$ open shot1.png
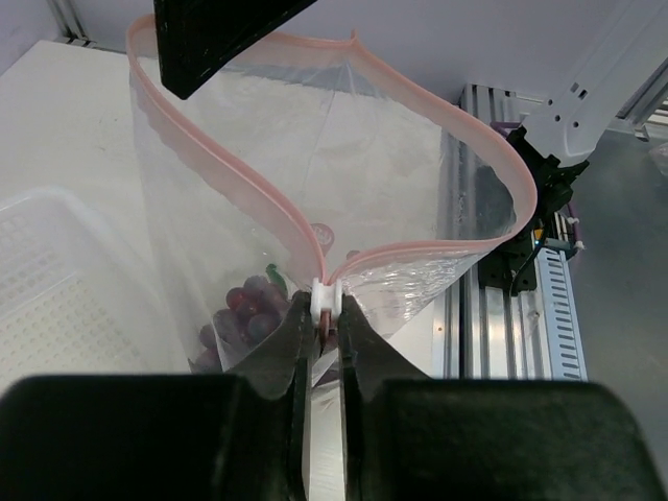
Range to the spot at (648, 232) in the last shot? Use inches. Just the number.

22.2

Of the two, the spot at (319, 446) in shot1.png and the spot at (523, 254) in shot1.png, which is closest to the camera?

spot at (319, 446) in shot1.png

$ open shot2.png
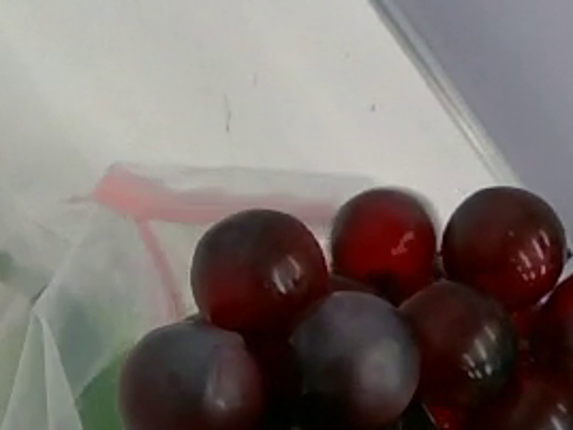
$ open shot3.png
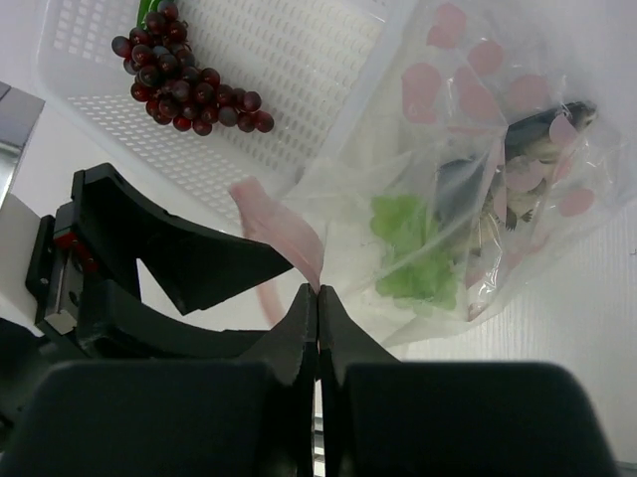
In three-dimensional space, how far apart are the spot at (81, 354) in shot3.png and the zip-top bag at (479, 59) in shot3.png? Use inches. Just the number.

13.9

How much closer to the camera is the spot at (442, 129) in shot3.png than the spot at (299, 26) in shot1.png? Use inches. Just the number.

13.4

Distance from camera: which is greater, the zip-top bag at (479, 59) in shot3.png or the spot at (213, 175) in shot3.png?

spot at (213, 175) in shot3.png

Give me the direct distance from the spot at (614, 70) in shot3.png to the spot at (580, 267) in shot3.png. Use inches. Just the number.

6.2

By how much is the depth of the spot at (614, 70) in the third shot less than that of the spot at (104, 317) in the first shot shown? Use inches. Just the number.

5.3

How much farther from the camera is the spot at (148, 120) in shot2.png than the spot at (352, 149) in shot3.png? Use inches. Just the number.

5.8

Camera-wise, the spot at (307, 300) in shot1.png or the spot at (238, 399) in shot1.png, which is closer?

spot at (238, 399) in shot1.png

